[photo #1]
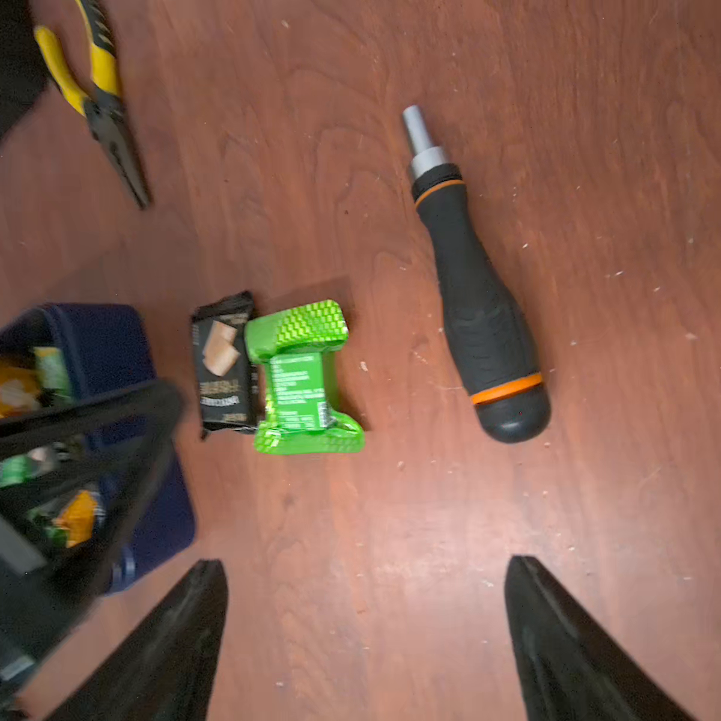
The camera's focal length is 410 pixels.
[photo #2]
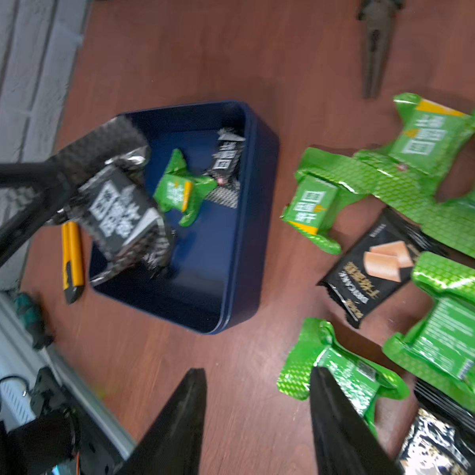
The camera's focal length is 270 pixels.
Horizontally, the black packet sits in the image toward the right.
